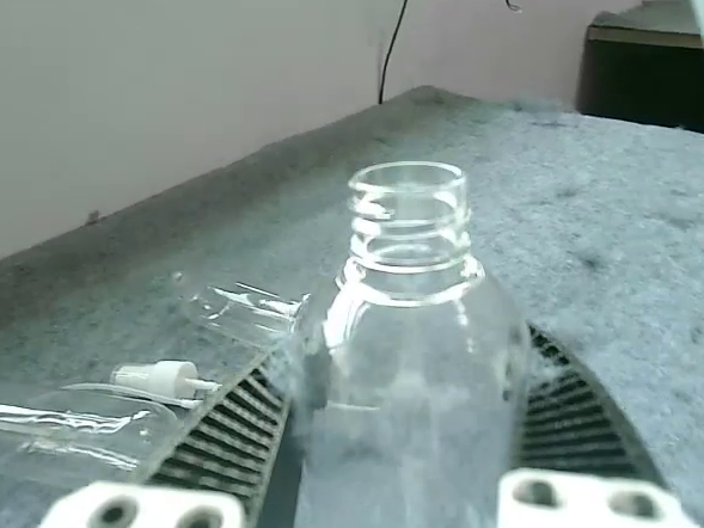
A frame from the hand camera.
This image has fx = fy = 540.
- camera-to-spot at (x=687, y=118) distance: 106 cm
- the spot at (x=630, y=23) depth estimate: 105 cm
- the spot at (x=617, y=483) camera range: 8 cm
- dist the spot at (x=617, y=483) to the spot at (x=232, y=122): 53 cm
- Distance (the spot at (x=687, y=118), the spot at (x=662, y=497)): 120 cm
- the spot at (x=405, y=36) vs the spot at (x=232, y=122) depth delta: 13 cm
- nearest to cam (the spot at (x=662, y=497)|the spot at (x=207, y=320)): The spot at (x=662, y=497)
